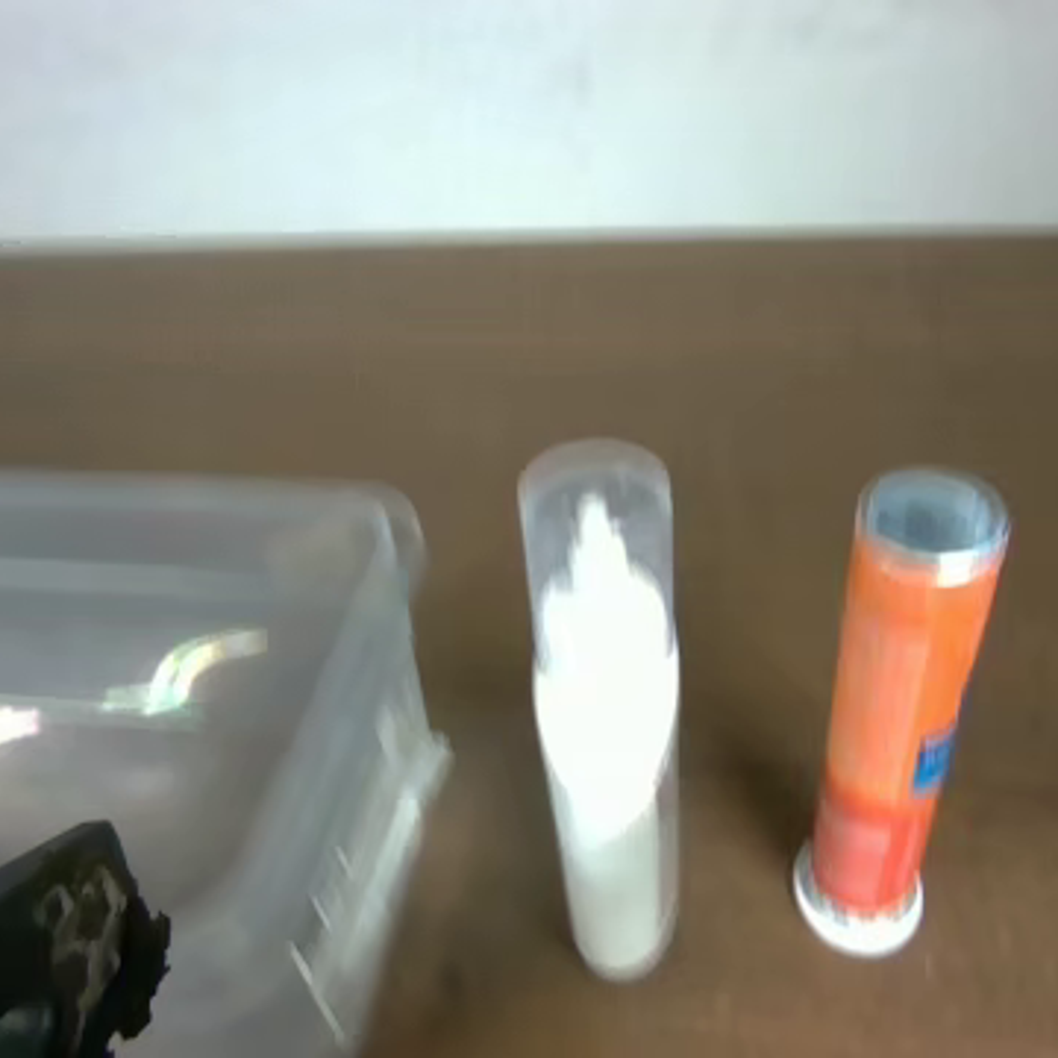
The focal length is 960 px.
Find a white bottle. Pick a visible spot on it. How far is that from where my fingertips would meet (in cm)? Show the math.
Where the fingertips would meet: pixel (586, 875), depth ≈ 9.5 cm
White bottle: pixel (618, 818), depth ≈ 20.8 cm
Forward = object depth - fingertip depth = 20.8 - 9.5 = 11.3 cm
Right of the fingertips ≈ 0.7 cm
Down from the fingertips ≈ 2.9 cm
Straight-line distance = √(forward² + right² + down²) = √(11.3² + 0.7² + 2.9²) = 11.7 cm
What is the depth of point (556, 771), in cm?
20.7
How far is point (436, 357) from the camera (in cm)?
52.0
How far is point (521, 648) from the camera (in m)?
0.35
